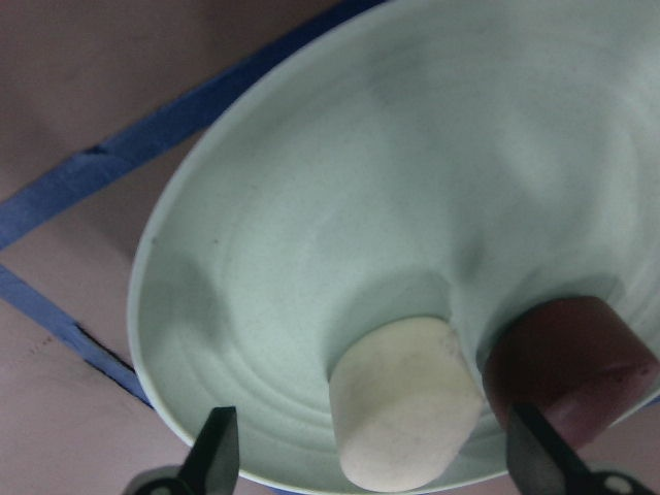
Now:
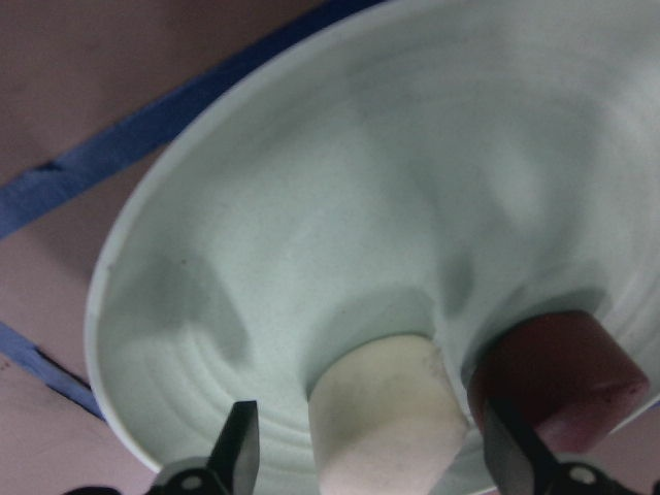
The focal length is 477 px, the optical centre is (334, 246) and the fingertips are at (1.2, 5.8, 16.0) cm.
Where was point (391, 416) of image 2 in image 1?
[410, 391]
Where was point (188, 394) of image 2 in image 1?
[216, 370]
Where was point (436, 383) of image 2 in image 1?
[452, 360]
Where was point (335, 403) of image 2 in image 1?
[355, 381]
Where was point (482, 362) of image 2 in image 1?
[497, 346]
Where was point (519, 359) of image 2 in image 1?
[533, 342]
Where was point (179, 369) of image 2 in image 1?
[209, 347]
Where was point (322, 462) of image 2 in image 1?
[342, 436]
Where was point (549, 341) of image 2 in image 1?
[562, 325]
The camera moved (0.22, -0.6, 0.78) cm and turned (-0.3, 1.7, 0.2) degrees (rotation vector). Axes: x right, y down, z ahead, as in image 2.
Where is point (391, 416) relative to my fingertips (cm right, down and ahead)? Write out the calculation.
Match in image 1: (410, 391)
Lens distortion: small
With the camera's turn undone = (410, 391) rotated by (0.3, -1.7, -0.2) degrees = (396, 387)
Parallax in y = 387 - 416 = -29 px
Pixels from centre = 387 - 246 = 141 px
Depth = (focal length · move down - pixels from centre · move ahead) / parallax = (477 · (-0.6) - 141 · 0.78) / (-29) = (-286.2 - 109.98) / (-29) = -396.18 / (-29) = 13.7 cm
Right of the camera = (x - centre x) · depth / focal length = (391 - 334) · 13.7 / 477 = 1.6 cm
Down from the camera = (y - centre y) · depth / focal length = (416 - 246) · 13.7 / 477 = 4.9 cm
Offset = (right, down, depth) - fingertips = (1.6, 4.9, 13.7) - (1.2, 5.8, 16.0) = (0.4, -0.9, -2.3) cm
Between the fingers? maybe
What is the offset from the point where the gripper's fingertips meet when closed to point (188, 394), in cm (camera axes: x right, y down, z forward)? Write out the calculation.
Match in image 1: (216, 370)
Lens distortion: small
With the camera's turn undone = (216, 370) rotated by (0.3, -1.7, -0.2) degrees = (201, 369)
Parallax in y = 369 - 394 = -25 px
Pixels from centre = 369 - 246 = 123 px
Depth = (focal length · move down - pixels from centre · move ahead) / parallax = (477 · (-0.6) - 123 · 0.78) / (-25) = (-286.2 - 95.94) / (-25) = -382.14 / (-25) = 15.3 cm
Right of the camera = (x - centre x) · depth / focal length = (188 - 334) · 15.3 / 477 = -4.7 cm
Down from the camera = (y - centre y) · depth / focal length = (394 - 246) · 15.3 / 477 = 4.7 cm
Offset = (right, down, depth) - fingertips = (-4.7, 4.7, 15.3) - (1.2, 5.8, 16.0) = (-5.9, -1.1, -0.7) cm
Between the fingers? no
